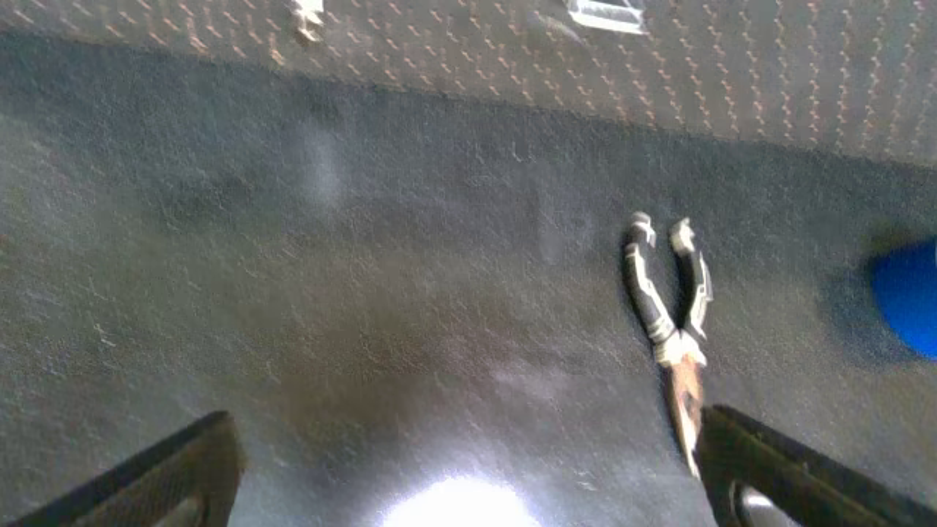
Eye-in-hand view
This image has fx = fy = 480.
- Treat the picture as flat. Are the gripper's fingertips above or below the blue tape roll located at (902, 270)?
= below
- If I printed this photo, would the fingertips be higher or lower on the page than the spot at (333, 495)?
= higher
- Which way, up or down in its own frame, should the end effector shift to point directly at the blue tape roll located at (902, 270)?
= down
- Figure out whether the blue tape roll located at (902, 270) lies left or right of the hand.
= right
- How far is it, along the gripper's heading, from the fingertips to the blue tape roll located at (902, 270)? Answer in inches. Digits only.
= 10.6
